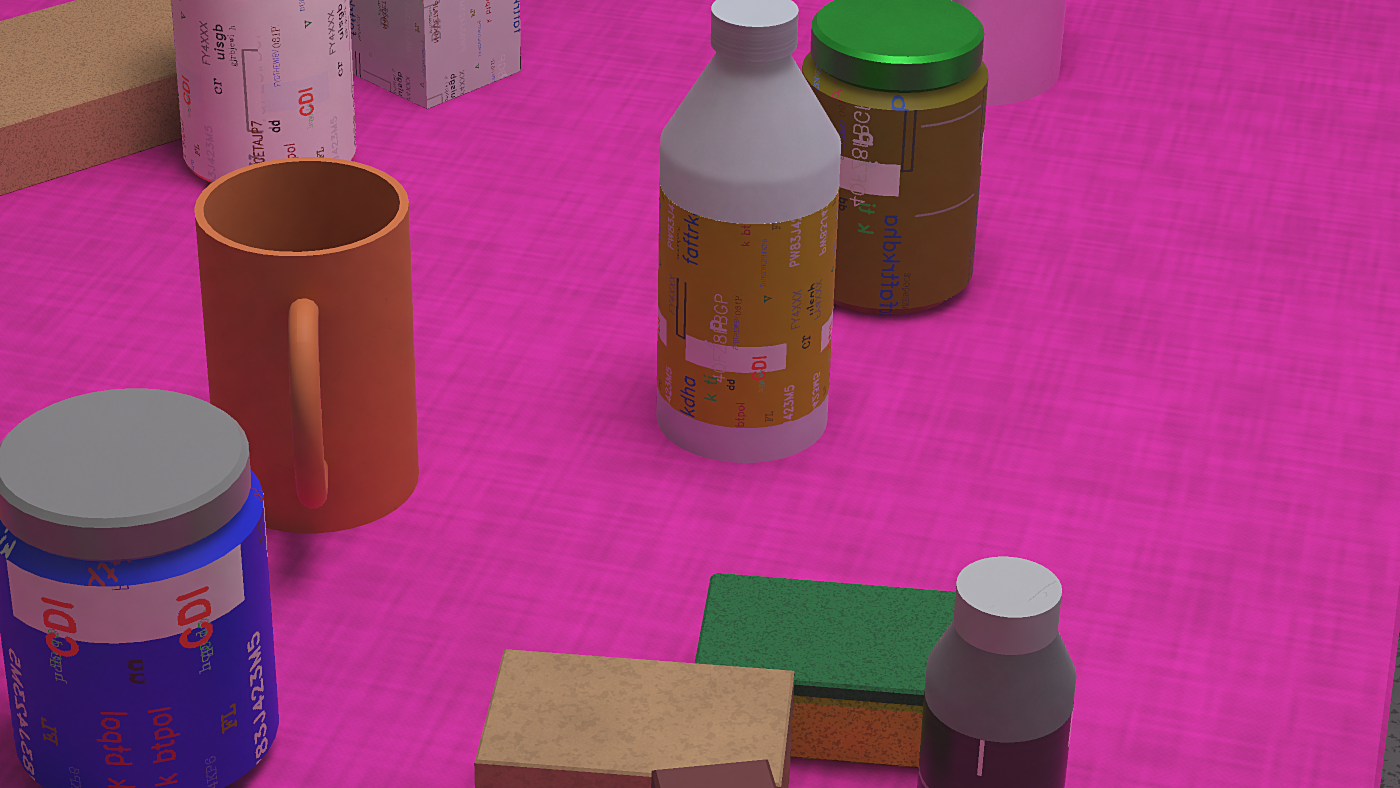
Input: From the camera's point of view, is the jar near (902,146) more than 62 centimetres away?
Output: yes
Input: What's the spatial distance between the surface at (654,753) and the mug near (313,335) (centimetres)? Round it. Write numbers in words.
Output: twenty centimetres
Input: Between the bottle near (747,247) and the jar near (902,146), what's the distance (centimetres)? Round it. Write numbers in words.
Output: twelve centimetres
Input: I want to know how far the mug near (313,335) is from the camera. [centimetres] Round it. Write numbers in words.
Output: ninety-four centimetres
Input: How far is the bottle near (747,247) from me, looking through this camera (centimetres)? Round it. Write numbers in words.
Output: one hundred centimetres
